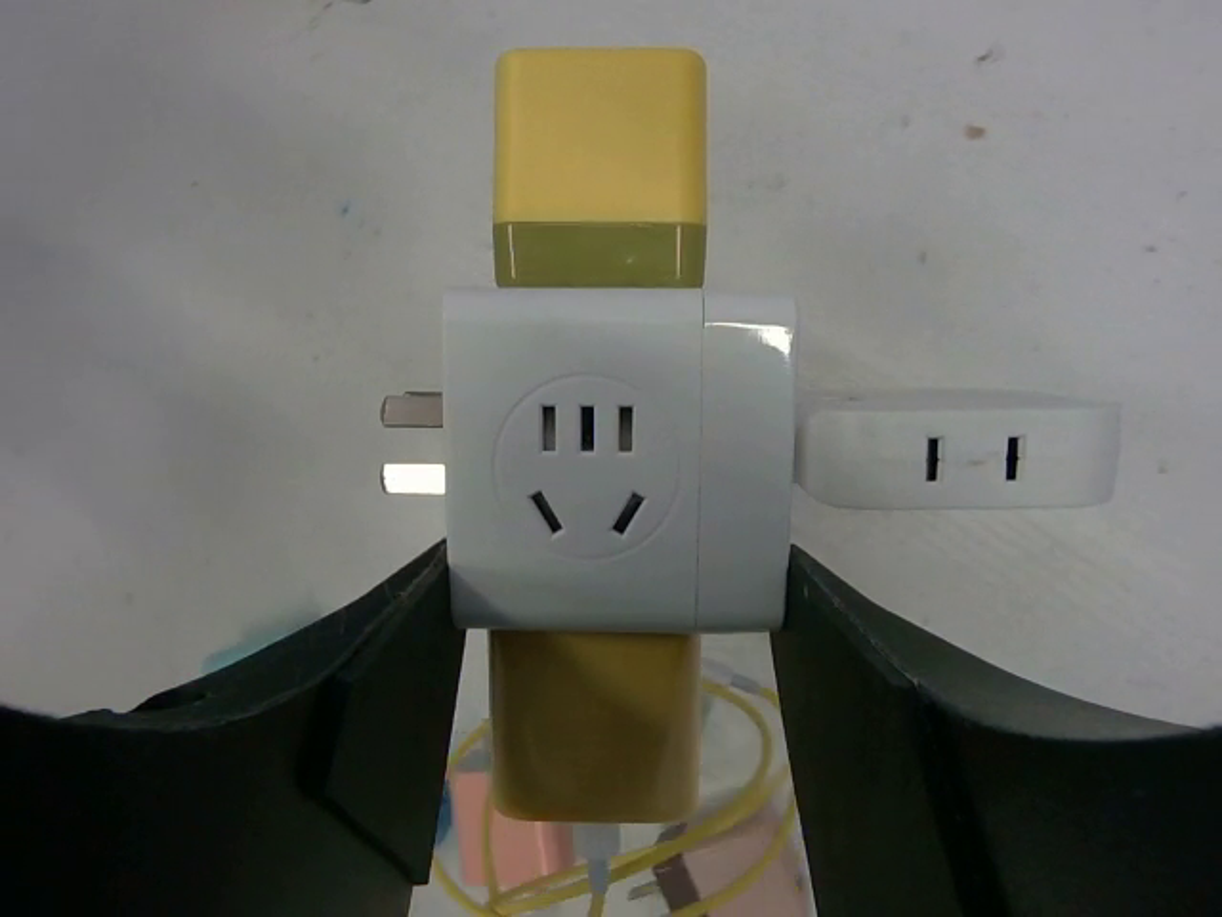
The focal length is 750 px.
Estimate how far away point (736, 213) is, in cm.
28.1
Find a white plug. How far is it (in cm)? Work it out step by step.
Position in the image: (898, 449)
Endpoints: (799, 449), (1117, 449)
Span in pixels = 1117 - 799 = 318 px
Physical span ≈ 5.0 cm
Distance from the camera = focal length * physical span / span in pixels = 750 * 5.0 / 318 = 11.8 cm
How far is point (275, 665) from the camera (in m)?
0.086
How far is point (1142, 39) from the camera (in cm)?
25.3
